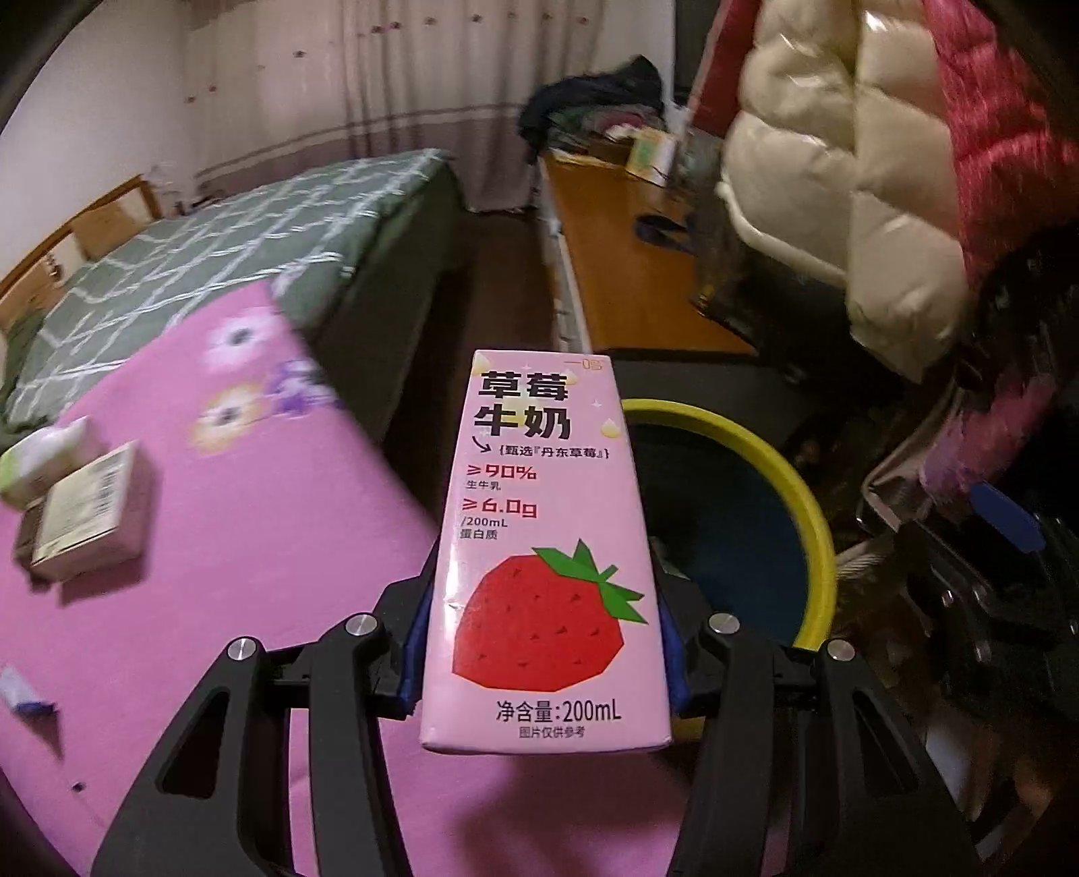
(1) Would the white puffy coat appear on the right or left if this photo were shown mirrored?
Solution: Left.
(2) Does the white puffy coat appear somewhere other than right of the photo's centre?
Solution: No.
